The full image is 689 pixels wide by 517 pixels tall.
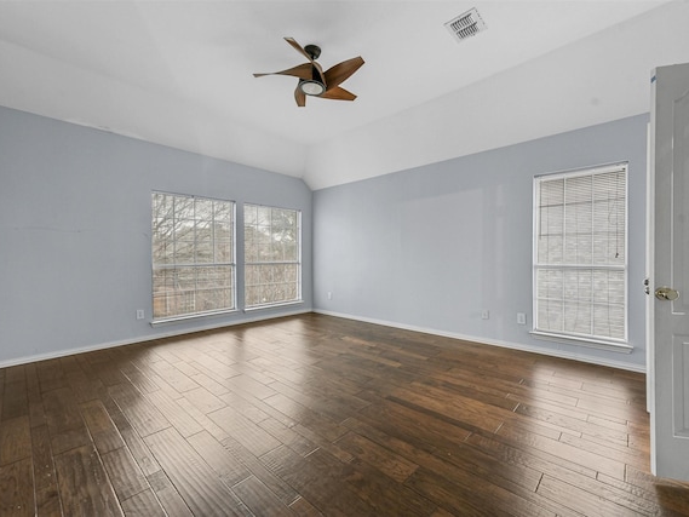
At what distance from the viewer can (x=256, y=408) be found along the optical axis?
7.76ft

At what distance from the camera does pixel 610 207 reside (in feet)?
10.9

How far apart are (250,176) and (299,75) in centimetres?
289

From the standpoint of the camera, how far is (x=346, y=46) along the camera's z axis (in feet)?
9.27

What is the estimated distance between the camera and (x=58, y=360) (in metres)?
3.44

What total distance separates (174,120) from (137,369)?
3150mm

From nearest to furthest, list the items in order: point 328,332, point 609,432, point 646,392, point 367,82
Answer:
point 609,432
point 646,392
point 367,82
point 328,332

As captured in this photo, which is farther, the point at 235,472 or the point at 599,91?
the point at 599,91

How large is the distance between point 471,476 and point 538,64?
360cm

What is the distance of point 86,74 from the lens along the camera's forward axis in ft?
10.7

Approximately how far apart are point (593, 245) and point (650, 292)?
6.92ft

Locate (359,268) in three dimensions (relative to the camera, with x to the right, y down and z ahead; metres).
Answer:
(0.27, 0.18, 5.67)

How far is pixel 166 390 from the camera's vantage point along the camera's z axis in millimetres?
2692

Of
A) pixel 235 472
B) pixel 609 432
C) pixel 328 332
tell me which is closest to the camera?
pixel 235 472

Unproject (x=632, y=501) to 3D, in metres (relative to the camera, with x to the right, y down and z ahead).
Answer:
(1.37, 1.15, 1.47)

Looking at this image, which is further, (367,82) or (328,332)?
(328,332)

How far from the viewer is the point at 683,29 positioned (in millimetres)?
2420

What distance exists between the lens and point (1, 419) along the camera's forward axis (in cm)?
220

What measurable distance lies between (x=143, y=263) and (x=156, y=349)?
1.20 metres

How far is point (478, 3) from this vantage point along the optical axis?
234cm

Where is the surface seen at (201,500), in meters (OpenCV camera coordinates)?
(-0.69, 1.16, 1.47)

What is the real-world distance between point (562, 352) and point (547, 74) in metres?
2.99
